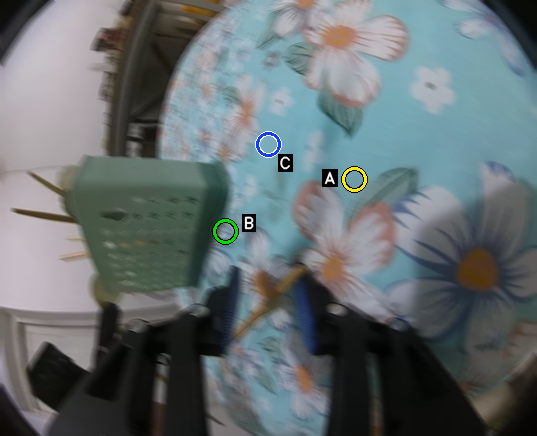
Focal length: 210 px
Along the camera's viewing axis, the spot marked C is 12.3 centimeters out.
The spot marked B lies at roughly 17.9 centimeters from the camera.
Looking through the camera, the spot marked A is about 7.4 centimeters away.
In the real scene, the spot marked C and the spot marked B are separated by 8.8 centimeters, point to point.
